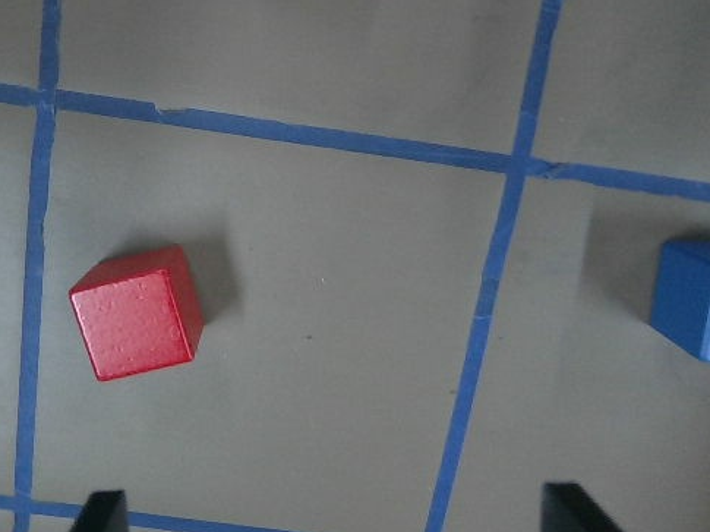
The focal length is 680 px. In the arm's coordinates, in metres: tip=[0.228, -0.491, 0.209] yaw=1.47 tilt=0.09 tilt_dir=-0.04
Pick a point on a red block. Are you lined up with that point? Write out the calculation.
Red block: pixel (135, 305)
Going straight down, the gripper lands at: (302, 290)
Gap right in the picture ≈ -0.080 m
Gap up in the picture ≈ 0.006 m, after correcting for the viewing angle (in raw pixels, the point is below the landing spot)
Picture right, in the arm's axes = (cos(yaw), sin(yaw)) = (cos(1.47), sin(1.47)) = (0.101, 0.995)
Picture up, in the arm's axes = (-sin(yaw), cos(yaw)) = (-0.995, 0.101)
Move = gap right · picture right + gap up · picture up = -0.080 · (0.101, 0.995) + 0.006 · (-0.995, 0.101) = (-0.014, -0.079) m
Goal = tip + move = (0.228, -0.491) + (-0.014, -0.079) = (0.214, -0.570) m
Length of the move = √((-0.014)² + (-0.079)²) = 0.080 m
Lined up (within 0.02 m)? 0.080 ≥ 0.02, so no
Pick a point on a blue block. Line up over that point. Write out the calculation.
Blue block: pixel (697, 312)
Going straight down, the gripper lands at: (302, 290)
Gap right in the picture ≈ 0.191 m
Gap up in the picture ≈ -0.006 m
Picture right, in the arm's axes = (cos(yaw), sin(yaw)) = (cos(1.47), sin(1.47)) = (0.101, 0.995)
Picture up, in the arm's axes = (-sin(yaw), cos(yaw)) = (-0.995, 0.101)
Move = gap right · picture right + gap up · picture up = 0.191 · (0.101, 0.995) + (-0.006) · (-0.995, 0.101) = (0.025, 0.189) m
Goal = tip + move = (0.228, -0.491) + (0.025, 0.189) = (0.253, -0.302) m
Length of the move = √(0.025² + 0.189²) = 0.191 m
Lined up before moving (within 0.02 m)? 0.191 ≥ 0.02, so no
